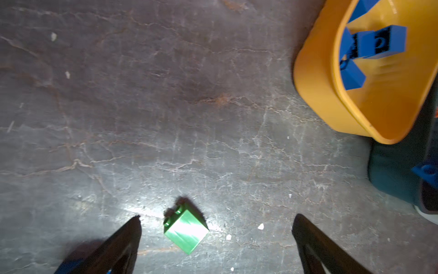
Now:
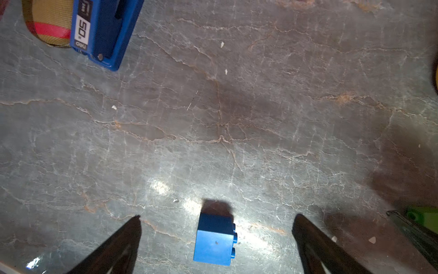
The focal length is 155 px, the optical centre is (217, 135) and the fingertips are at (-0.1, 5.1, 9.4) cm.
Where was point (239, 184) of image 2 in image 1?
[114, 213]
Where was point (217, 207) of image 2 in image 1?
[87, 247]
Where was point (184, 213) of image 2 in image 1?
[35, 271]
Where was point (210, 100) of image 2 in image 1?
[48, 114]
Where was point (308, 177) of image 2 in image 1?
[196, 185]
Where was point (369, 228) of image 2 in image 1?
[257, 217]
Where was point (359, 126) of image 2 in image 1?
[239, 126]
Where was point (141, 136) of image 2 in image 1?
out of view
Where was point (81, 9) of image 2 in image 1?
out of view
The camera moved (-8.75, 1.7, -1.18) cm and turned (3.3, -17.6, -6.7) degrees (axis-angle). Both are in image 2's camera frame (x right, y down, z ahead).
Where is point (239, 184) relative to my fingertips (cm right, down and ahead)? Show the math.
In image 1: (114, 213)
Lens distortion: small
Without the rotation = (114, 213) rotated by (-3.3, 17.6, 6.7) degrees = (163, 204)
Shift in x = 163 − 239 = -76 px
Pixels from centre = 163 − 217 = -54 px
Depth = (focal length × move right − pixels from centre × move ahead) ÷ shift = (155 × (-8.75) − (-54) × (-1.18)) ÷ (-76) = (-1356.25 − 63.72) ÷ (-76) = -1419.97 ÷ (-76) = 18.7 cm
Right of the camera ≈ 2.7 cm
Down from the camera ≈ 5.5 cm
From the fingertips = (right, down, depth) − fingertips = (2.7, 5.5, 18.7) − (-0.1, 5.1, 9.4) = (2.8, 0.4, 9.3) cm
Is that point where the fingertips would close? no
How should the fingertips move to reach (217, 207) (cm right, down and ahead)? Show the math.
In image 1: (87, 247)
Lens distortion: small
Without the rotation = (87, 247) rotated by (-3.3, 17.6, 6.7) degrees = (140, 227)
Shift in x = 140 − 217 = -77 px
Pixels from centre = 140 − 217 = -77 px
Depth = (focal length × move right − pixels from centre × move ahead) ÷ shift = (155 × (-8.75) − (-77) × (-1.18)) ÷ (-77) = (-1356.25 − 90.86) ÷ (-77) = -1447.11 ÷ (-77) = 18.8 cm
Right of the camera ≈ 0.0 cm
Down from the camera ≈ 8.1 cm
From the fingertips = (right, down, depth) − fingertips = (0.0, 8.1, 18.8) − (-0.1, 5.1, 9.4) = (0.1, 3.0, 9.4) cm
Is that point where the fingertips would close? no
